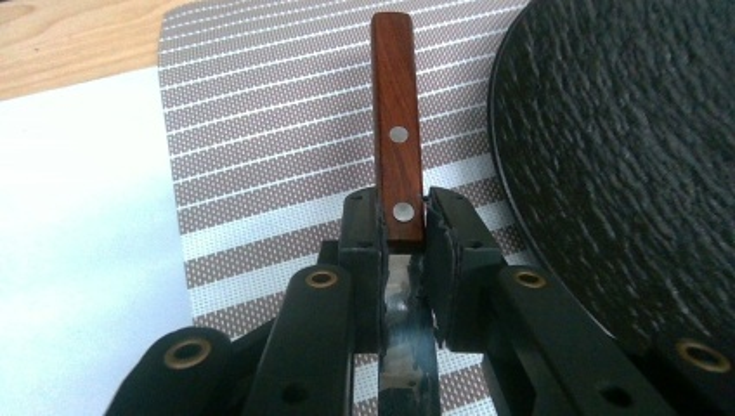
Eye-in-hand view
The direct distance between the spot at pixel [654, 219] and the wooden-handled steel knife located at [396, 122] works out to 11.6 cm.
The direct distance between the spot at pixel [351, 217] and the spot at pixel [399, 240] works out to 1.3 cm.
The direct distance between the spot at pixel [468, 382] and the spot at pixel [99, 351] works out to 13.5 cm.
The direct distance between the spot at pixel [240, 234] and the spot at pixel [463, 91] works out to 12.1 cm.
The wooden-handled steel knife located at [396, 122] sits 10.5 cm from the camera.
